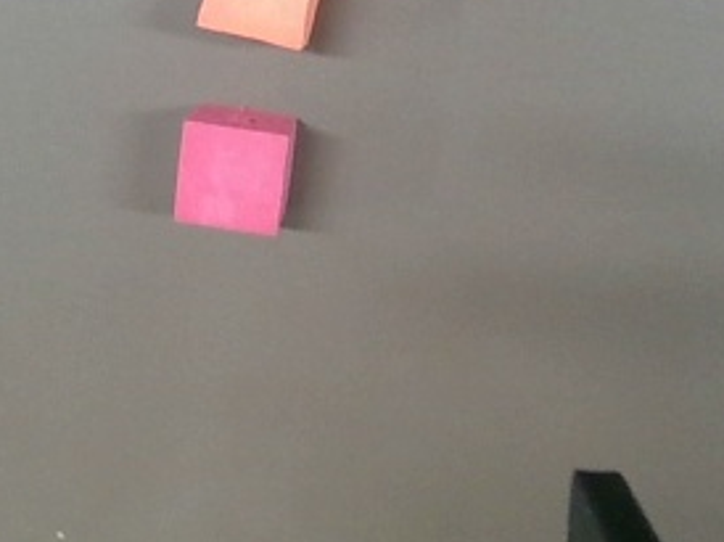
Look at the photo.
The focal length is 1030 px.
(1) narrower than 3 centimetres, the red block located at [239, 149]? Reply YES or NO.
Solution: NO
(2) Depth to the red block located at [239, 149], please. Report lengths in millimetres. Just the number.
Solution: 573
